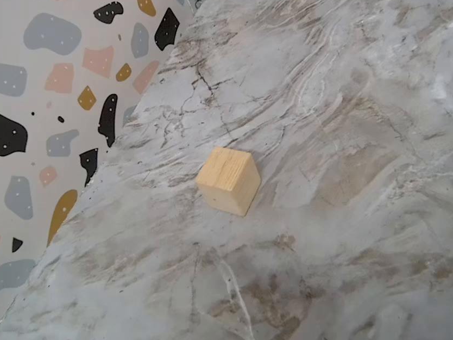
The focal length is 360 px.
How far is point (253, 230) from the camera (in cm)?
23.9
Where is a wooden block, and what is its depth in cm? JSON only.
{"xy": [228, 177], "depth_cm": 23.4}
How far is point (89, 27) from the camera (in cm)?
37.7
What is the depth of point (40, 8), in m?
0.331
